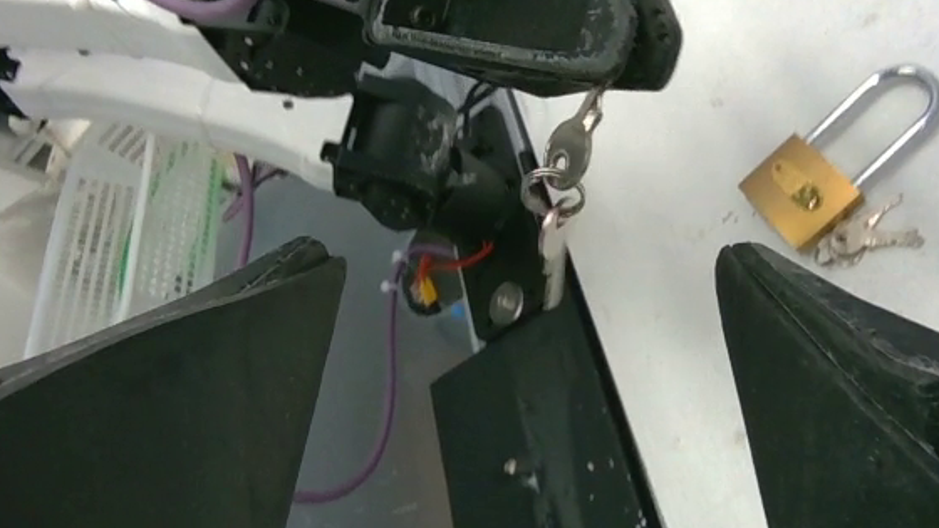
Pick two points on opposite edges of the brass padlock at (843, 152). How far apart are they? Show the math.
Real size ≈ 11.7 cm
Opposite edges: (769, 220), (932, 74)
Apparent size = √((932 − 769)² + (220 − 74)²) = 219 px
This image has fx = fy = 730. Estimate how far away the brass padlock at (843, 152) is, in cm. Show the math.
Distance = focal length × real size / apparent size = 730 × 11.7 / 219 = 39.0 cm
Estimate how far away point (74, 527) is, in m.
0.066
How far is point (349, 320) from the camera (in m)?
0.627
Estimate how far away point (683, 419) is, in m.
0.400
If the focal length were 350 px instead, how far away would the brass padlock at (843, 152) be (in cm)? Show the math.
Distance = focal length × real size / apparent size = 350 × 11.7 / 219 = 18.7 cm
